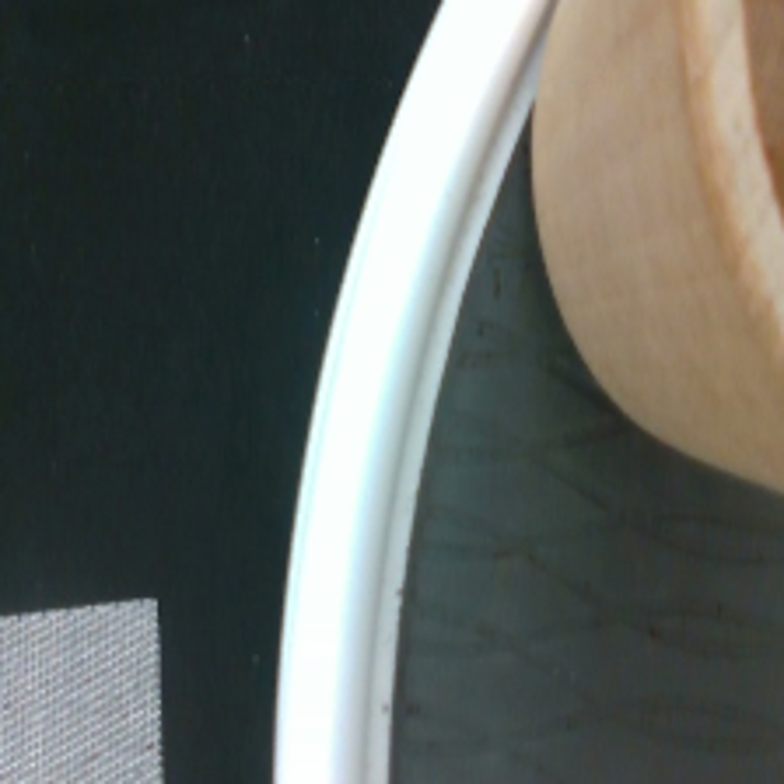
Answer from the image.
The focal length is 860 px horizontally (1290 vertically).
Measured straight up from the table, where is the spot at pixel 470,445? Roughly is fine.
18 centimeters
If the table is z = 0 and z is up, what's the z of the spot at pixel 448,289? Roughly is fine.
18 centimeters
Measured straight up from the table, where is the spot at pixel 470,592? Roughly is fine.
18 centimeters
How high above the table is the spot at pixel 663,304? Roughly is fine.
23 centimeters
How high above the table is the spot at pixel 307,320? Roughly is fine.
0 centimeters
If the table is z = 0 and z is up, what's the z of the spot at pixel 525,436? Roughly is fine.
18 centimeters
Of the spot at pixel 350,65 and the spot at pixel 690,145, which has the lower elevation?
the spot at pixel 350,65
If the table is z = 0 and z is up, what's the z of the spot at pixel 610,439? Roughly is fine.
18 centimeters
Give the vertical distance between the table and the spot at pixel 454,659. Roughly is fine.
18 centimeters
